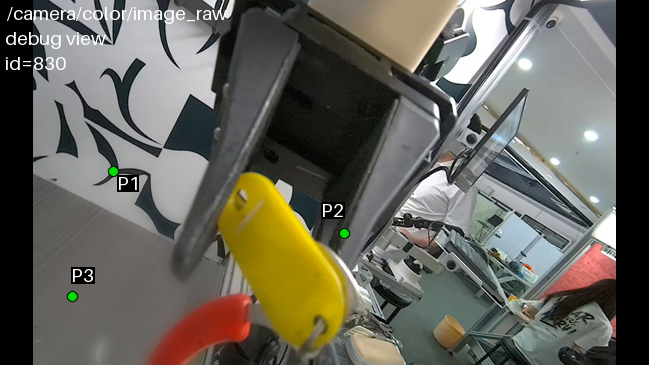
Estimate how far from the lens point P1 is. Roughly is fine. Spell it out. six hundred forty-nine millimetres
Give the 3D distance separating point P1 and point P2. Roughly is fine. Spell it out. seven hundred fifty-two millimetres
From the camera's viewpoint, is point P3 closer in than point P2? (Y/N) N
